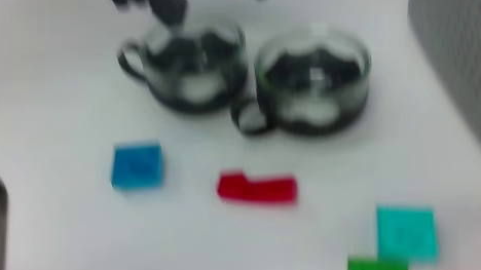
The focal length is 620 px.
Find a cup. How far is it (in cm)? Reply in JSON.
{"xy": [194, 72], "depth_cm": 46.3}
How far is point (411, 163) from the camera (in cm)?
40.6
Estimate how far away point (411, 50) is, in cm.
47.7
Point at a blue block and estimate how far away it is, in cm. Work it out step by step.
Pixel: (407, 229)
Opposite edges: (378, 234), (435, 234)
Size in pixels = 435 - 378 = 57 px
Real size ≈ 3.2 cm
Distance from the camera = focal length · real size / size in pixels = 620 · 3.2 / 57 = 34.8 cm
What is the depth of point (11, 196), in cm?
43.2
